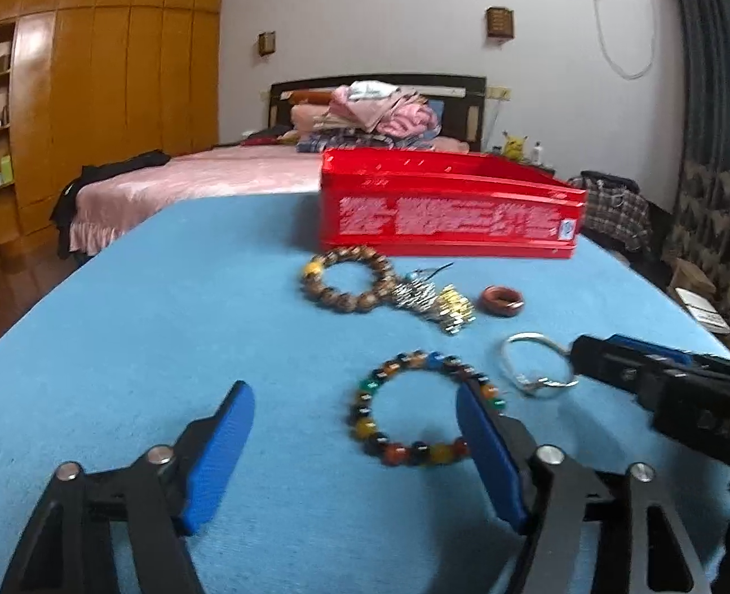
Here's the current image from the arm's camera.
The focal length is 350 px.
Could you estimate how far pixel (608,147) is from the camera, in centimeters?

roughly 179.6 cm

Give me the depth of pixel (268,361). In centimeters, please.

roughly 15.9 cm

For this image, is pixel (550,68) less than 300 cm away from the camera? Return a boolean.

true

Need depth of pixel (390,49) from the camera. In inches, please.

roughly 87.4 in

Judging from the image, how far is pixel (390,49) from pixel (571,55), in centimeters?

roughly 137.7 cm

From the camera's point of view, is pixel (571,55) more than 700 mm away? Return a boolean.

true

